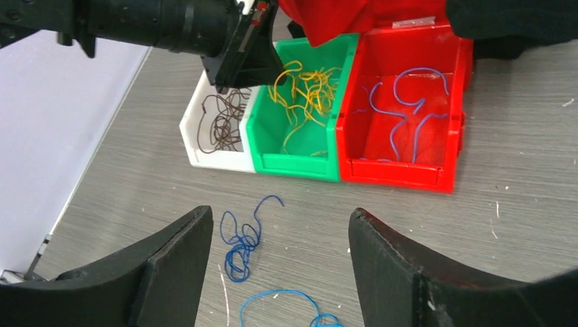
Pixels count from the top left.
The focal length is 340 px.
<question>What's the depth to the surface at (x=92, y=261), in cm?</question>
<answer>56.4</answer>
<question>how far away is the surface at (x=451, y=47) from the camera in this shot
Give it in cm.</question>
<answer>38.7</answer>
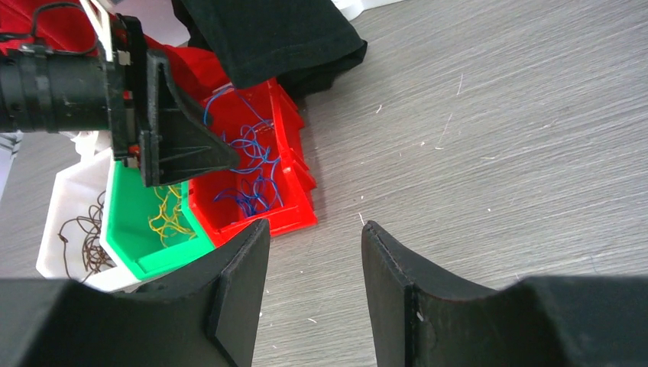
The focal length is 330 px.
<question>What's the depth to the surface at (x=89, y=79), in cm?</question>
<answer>23.1</answer>
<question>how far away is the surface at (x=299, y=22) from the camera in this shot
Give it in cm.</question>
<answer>24.7</answer>
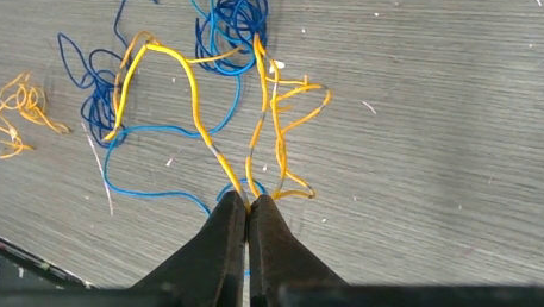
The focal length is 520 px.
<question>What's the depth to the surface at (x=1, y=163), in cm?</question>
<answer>47.0</answer>
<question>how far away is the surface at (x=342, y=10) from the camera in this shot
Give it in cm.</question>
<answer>29.1</answer>
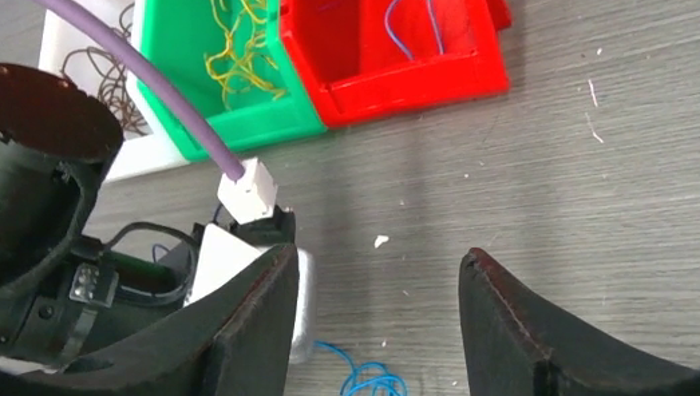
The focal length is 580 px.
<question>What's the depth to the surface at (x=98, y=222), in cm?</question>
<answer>51.6</answer>
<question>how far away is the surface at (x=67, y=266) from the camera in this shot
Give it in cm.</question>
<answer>25.0</answer>
